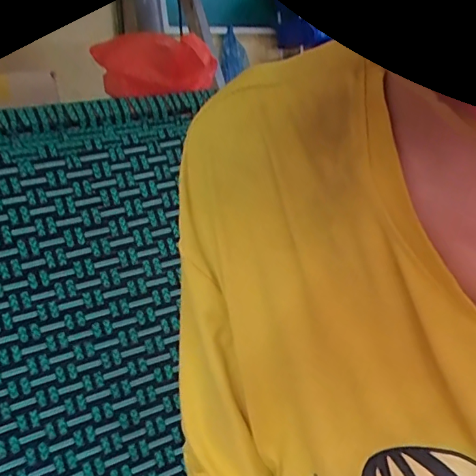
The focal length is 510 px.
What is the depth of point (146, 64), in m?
0.91
